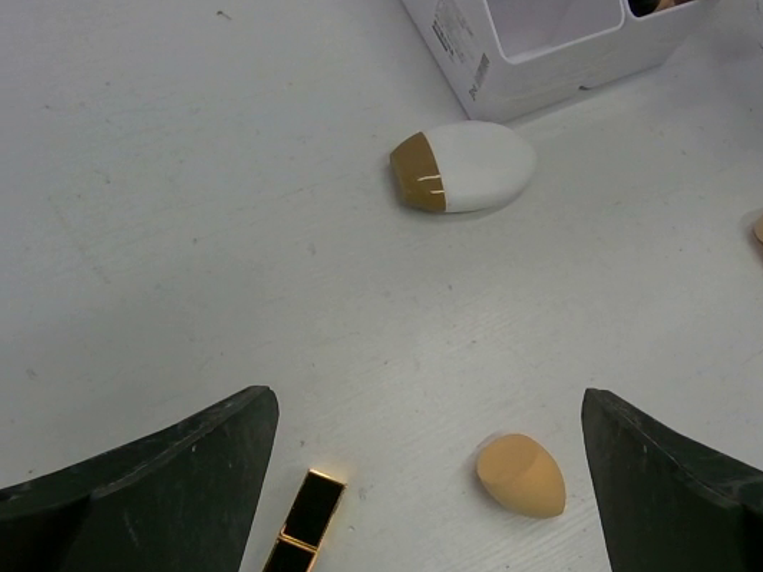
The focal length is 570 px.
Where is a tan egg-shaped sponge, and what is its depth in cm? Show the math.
Position in the image: (517, 469)
Opposite edges: (489, 444), (559, 513)
Size in pixels = √((559 − 489)² + (513 − 444)²) = 98 px
Real size ≈ 5.5 cm
Depth = focal length × real size ÷ size in pixels = 570 × 5.5 ÷ 98 = 32.0 cm
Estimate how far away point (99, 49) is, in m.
0.35
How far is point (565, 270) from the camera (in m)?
0.38
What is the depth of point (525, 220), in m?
0.39
